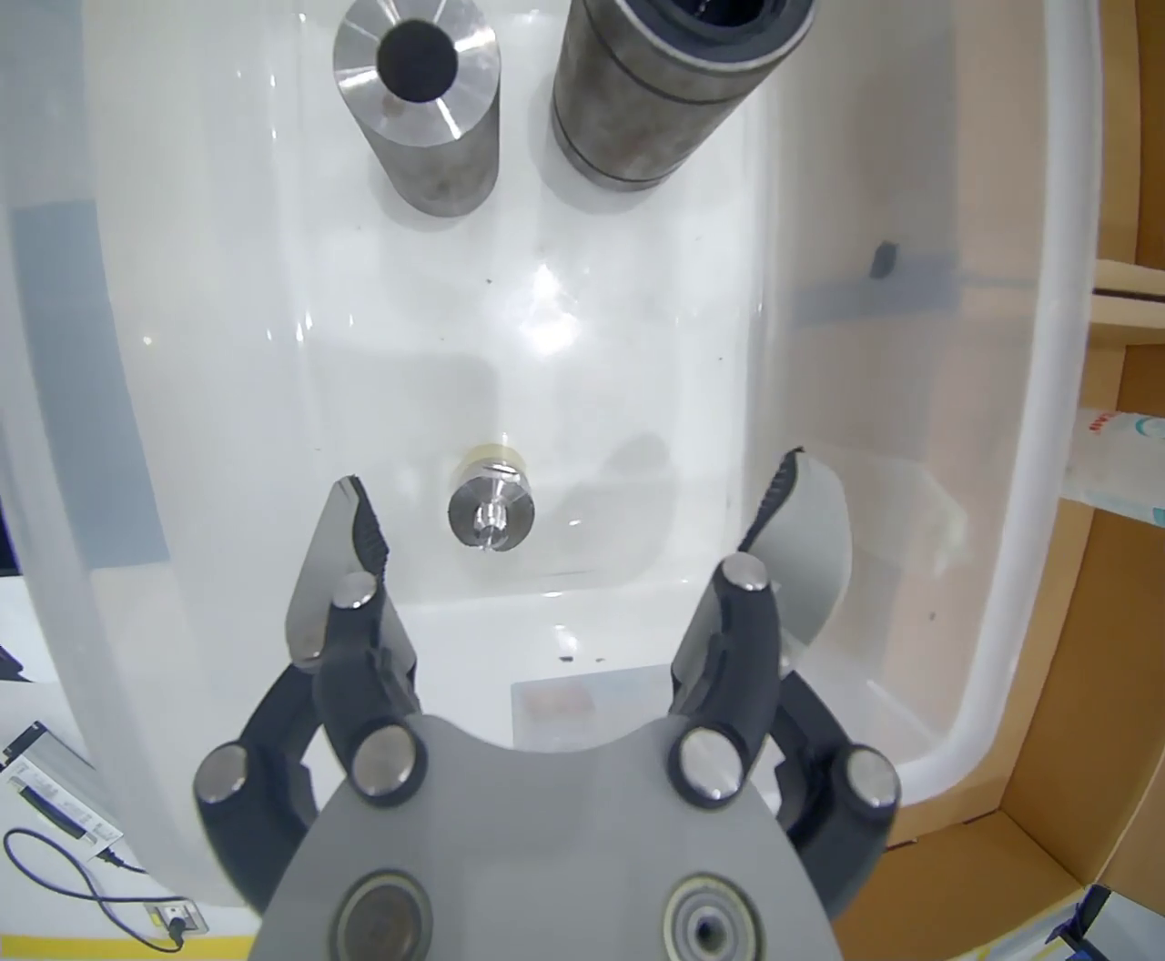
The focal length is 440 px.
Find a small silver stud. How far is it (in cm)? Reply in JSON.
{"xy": [490, 518], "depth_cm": 12.5}
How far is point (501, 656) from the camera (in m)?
0.189
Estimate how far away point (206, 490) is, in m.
0.147
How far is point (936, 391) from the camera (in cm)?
10.2
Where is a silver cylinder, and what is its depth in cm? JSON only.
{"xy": [426, 102], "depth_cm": 9.8}
